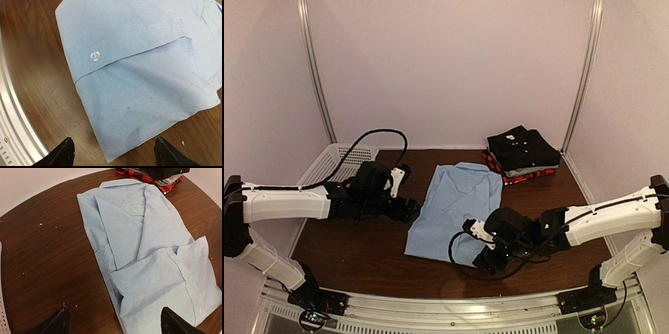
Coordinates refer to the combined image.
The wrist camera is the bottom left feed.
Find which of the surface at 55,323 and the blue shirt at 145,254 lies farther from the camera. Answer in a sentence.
The blue shirt at 145,254 sits farther back.

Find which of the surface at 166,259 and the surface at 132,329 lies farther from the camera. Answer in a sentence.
The surface at 166,259 sits farther back.

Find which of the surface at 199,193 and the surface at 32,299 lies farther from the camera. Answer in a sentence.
The surface at 199,193 sits farther back.

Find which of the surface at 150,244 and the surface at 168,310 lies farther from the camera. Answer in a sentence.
The surface at 150,244 sits farther back.

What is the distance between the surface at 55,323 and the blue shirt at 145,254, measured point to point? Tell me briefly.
approx 21.2 cm

